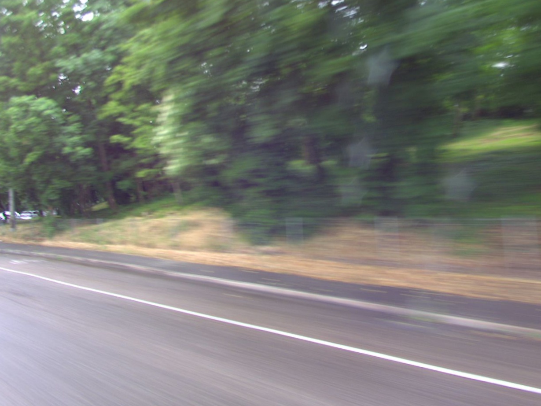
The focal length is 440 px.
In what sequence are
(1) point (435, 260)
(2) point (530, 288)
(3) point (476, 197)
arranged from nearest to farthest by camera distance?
(2) point (530, 288), (1) point (435, 260), (3) point (476, 197)

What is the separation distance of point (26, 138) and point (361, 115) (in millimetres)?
15655

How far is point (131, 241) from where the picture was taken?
15.9 m

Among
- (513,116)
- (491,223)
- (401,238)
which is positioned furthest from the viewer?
(513,116)

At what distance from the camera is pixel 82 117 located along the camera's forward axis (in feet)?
77.2

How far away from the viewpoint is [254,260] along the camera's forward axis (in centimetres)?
1152

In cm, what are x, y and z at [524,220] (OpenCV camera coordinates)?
(504, 34, 875)

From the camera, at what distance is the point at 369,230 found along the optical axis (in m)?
10.7

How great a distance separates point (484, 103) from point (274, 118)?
4.15 meters

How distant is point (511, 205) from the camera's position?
9.54 m

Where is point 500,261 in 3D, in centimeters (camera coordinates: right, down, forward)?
(412, 102, 787)

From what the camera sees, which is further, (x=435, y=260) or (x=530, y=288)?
(x=435, y=260)

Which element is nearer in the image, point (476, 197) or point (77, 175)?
point (476, 197)

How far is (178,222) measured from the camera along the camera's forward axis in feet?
53.9

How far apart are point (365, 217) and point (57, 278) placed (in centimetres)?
784

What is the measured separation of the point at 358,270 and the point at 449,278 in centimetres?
187

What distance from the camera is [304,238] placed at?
1139 cm

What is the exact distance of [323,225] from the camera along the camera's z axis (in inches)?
451

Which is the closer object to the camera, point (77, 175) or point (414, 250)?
point (414, 250)

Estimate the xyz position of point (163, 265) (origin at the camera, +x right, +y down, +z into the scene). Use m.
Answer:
(-3.12, 1.75, 12.74)

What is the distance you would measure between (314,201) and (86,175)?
11556mm

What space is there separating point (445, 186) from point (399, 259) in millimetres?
1688

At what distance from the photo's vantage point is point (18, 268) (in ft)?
43.9
